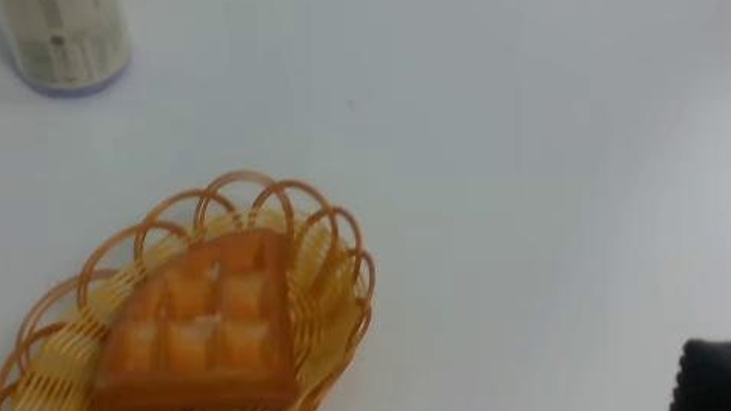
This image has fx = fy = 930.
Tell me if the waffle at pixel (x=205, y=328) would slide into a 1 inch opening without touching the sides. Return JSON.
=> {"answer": false}
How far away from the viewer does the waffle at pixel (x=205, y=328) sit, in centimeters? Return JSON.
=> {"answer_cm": 38.1}
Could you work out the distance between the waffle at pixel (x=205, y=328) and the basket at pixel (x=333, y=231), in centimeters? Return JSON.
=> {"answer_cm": 7.7}
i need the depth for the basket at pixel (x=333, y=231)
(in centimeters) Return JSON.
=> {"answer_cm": 42.2}
